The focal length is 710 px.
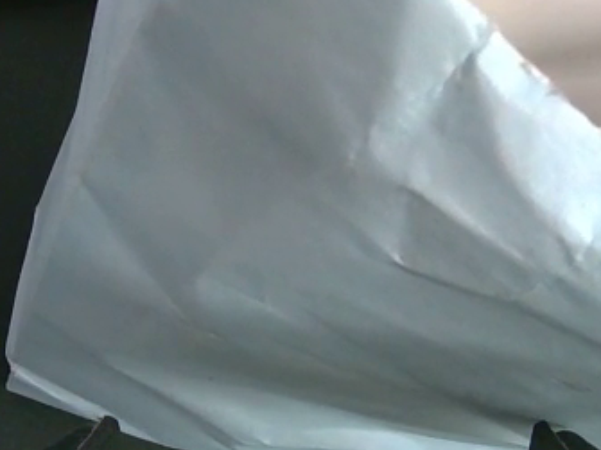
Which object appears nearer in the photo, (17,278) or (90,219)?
(90,219)

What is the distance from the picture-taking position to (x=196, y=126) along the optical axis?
0.07 meters

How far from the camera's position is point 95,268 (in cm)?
11.7

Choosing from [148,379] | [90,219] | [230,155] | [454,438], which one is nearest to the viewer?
[230,155]

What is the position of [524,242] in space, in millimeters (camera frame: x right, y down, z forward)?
(19, 2, 59)

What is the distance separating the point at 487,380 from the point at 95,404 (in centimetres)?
16.8

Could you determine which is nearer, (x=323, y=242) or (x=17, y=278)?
(x=323, y=242)

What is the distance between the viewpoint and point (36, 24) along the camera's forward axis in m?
0.34

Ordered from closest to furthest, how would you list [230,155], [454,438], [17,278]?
1. [230,155]
2. [454,438]
3. [17,278]

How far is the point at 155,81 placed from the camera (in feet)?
0.22

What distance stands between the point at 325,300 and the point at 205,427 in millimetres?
116

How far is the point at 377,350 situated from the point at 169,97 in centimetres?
4.6

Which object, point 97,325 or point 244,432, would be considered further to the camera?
point 244,432

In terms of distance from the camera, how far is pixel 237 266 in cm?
9.0

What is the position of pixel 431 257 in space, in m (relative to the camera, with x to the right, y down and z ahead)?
(0.013, 0.003, 0.067)

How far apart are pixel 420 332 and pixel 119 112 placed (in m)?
0.04

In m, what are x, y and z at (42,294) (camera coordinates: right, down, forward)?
(-0.053, 0.014, 0.147)

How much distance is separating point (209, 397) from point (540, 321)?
0.354 feet

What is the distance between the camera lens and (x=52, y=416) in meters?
0.27

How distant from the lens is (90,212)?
10.0cm

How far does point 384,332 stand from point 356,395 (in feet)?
0.13

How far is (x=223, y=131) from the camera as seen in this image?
0.07 m

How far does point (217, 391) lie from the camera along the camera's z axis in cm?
15.7
